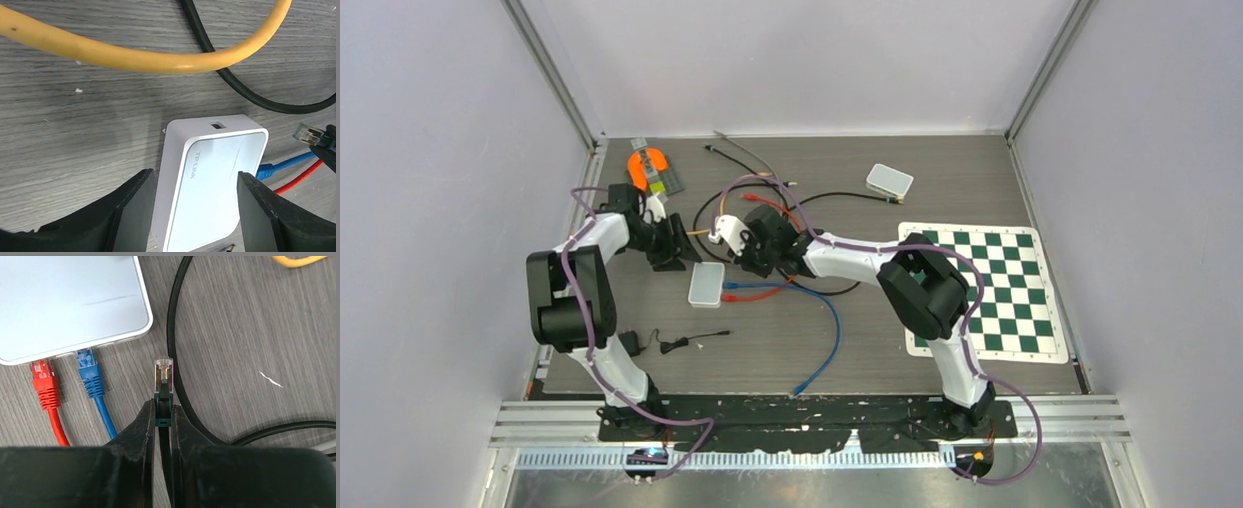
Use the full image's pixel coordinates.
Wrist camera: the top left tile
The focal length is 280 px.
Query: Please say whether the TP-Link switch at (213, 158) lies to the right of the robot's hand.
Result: yes
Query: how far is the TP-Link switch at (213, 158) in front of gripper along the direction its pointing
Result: 19 millimetres
